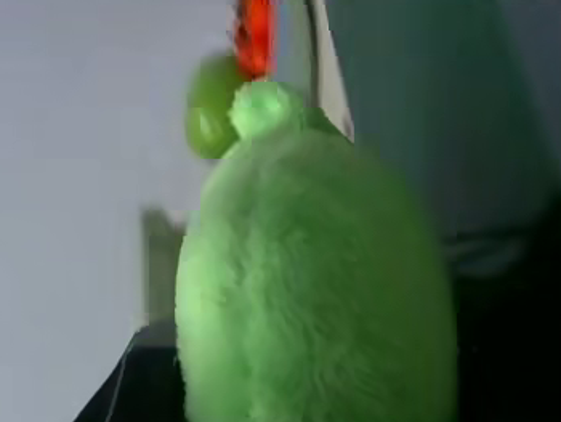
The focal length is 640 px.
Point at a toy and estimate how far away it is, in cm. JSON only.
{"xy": [318, 318], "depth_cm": 6.2}
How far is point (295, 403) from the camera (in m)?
0.063
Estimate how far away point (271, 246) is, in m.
0.063
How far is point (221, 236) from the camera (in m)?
0.065
